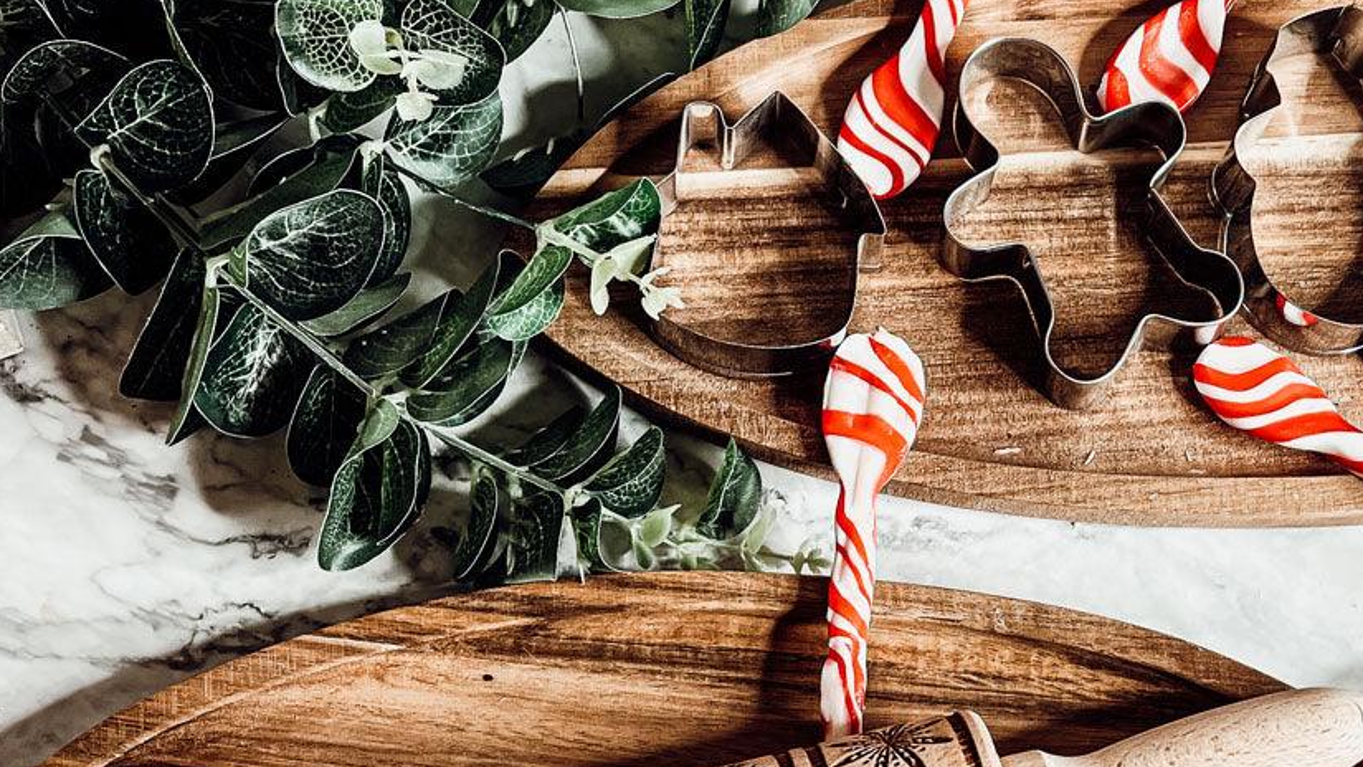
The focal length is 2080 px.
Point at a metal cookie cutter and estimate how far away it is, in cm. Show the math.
Position in the image: (1084, 141)
Edge pixels: (985, 42), (1144, 336)
Size in pixels = √((1144 - 985)² + (336 - 42)²) = 334 px
True size ≈ 8.0 cm
Depth = focal length · true size / size in pixels = 2080 · 8.0 / 334 = 49.8 cm
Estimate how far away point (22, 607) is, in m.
0.499
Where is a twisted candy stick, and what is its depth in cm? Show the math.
Position in the image: (863, 470)
Edge pixels: (835, 736), (883, 328)
Size in pixels = √((883 - 835)² + (736 - 328)²) = 411 px
True size ≈ 9.5 cm
Depth = focal length · true size / size in pixels = 2080 · 9.5 / 411 = 48.1 cm
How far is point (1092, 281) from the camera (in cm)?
50.7
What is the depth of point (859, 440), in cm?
48.3
